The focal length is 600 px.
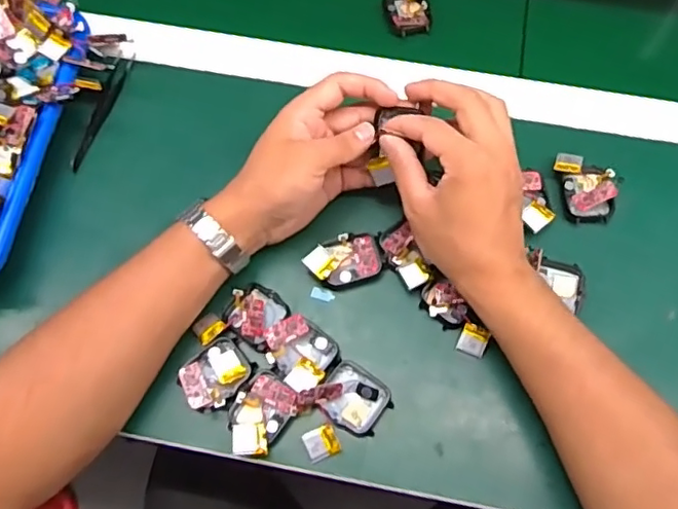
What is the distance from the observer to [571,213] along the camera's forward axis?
0.445m

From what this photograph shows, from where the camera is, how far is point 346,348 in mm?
426

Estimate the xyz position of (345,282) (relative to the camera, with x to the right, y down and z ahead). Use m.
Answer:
(0.005, 0.020, 0.434)

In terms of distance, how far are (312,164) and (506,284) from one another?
0.145 meters

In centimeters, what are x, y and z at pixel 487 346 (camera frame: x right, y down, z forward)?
(10.2, 6.3, 41.2)

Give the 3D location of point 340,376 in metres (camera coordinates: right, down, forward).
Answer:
(0.001, 0.083, 0.411)

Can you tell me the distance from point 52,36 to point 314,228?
0.257 metres

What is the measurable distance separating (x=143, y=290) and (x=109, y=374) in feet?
0.178

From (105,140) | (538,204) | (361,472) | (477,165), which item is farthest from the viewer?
(105,140)

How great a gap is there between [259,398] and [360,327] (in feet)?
0.279

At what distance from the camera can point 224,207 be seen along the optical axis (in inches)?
15.88

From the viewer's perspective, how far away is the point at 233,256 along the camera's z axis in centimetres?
41.5

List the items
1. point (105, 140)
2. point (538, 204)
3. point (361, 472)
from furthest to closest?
point (105, 140), point (538, 204), point (361, 472)

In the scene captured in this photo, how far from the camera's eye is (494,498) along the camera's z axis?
382 millimetres

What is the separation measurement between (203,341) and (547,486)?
24.4 cm

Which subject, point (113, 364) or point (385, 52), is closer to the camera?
point (113, 364)

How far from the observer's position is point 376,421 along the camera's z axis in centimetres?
40.6

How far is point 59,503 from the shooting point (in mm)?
1027

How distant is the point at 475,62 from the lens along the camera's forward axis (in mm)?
505

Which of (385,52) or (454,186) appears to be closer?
(454,186)

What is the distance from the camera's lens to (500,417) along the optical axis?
400mm

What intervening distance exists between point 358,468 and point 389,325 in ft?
0.324
